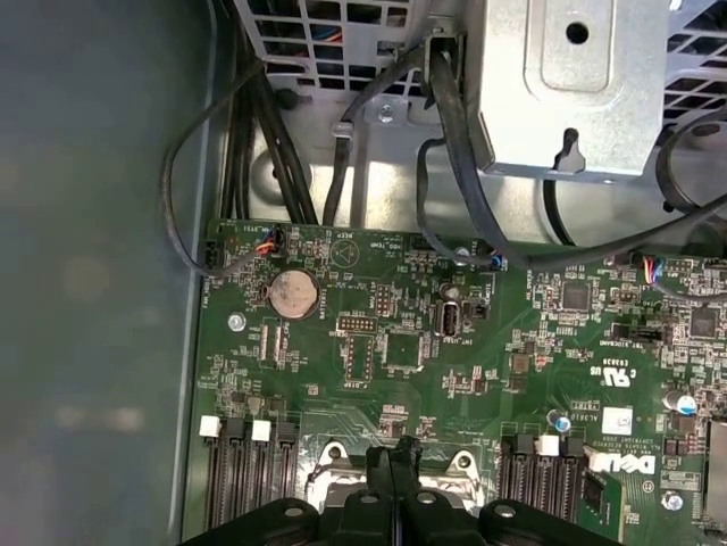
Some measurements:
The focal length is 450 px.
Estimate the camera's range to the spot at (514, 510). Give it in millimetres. 107 mm from the camera.
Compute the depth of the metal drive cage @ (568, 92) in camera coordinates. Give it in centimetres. Roughly 11.6 cm from the viewpoint.
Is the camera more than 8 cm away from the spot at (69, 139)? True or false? True
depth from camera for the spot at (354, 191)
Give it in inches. That's 8.3 in.
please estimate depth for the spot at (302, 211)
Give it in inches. Around 8.2 in.
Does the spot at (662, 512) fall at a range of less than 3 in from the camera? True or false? False
